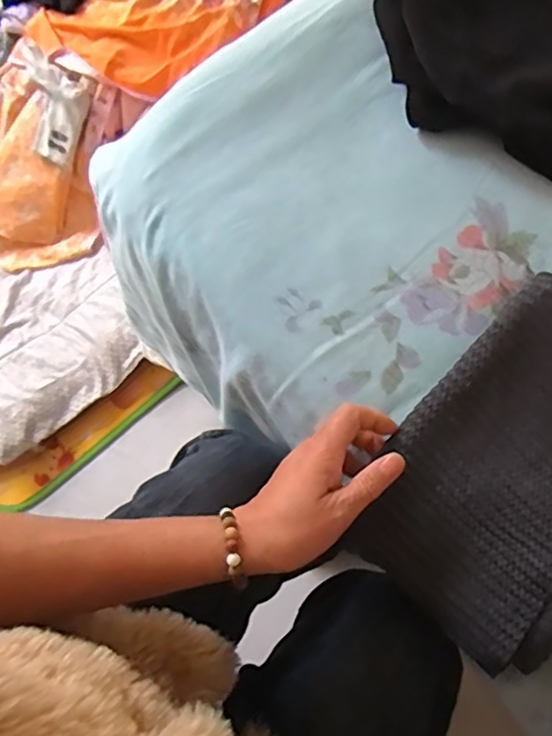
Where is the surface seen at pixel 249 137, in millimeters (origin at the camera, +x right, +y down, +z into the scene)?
(-17, -204, 554)

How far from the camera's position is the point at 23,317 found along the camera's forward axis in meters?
1.088

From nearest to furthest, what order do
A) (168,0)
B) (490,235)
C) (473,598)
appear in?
(473,598), (490,235), (168,0)

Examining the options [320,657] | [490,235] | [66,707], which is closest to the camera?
[66,707]

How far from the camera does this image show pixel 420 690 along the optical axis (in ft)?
1.447

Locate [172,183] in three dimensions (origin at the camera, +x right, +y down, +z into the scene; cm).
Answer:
(-8.4, -16.2, 56.4)

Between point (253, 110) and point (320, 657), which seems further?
point (253, 110)

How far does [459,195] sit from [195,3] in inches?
27.51

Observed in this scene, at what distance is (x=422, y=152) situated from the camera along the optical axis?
0.531 meters

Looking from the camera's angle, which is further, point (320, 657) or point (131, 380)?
point (131, 380)

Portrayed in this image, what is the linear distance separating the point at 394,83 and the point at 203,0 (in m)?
0.580

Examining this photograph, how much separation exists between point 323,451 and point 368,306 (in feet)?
0.480

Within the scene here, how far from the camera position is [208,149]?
562mm

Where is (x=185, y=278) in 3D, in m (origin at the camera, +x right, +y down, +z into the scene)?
(-0.072, -0.076, 0.549)

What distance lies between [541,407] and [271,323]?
22.7cm

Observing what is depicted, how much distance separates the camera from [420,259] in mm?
496

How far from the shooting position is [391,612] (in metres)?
0.451

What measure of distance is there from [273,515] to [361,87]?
409 millimetres

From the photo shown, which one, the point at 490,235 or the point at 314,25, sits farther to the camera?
the point at 314,25

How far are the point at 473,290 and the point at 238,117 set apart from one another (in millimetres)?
264

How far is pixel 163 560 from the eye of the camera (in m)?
0.376

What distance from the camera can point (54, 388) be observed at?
1035mm

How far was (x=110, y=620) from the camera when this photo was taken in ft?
1.398
